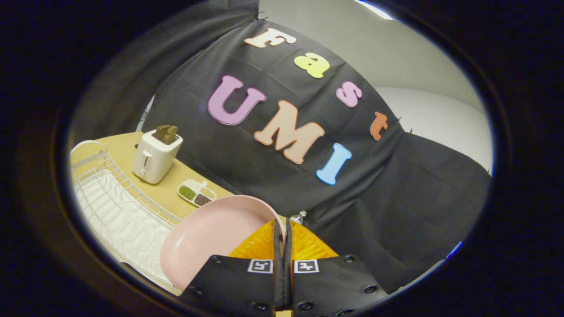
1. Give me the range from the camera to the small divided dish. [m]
0.524 meters.
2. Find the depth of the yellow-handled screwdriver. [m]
I can't find the yellow-handled screwdriver in this picture.
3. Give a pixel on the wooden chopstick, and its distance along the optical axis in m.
This photo doesn't show any wooden chopstick.
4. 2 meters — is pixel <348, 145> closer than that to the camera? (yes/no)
Yes.
